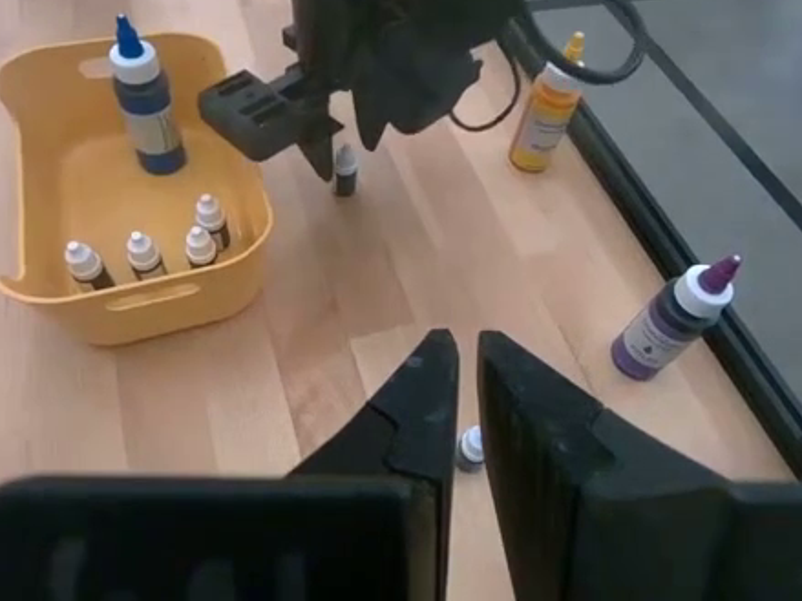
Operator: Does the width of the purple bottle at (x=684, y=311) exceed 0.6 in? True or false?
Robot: True.
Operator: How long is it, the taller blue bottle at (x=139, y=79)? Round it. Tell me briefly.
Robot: It measures roughly 4 in.
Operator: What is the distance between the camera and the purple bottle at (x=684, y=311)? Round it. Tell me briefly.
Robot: 13 in from the camera.
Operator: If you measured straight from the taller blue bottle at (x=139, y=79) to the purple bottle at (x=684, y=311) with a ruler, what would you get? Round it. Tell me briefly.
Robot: Around 14 in, point to point.
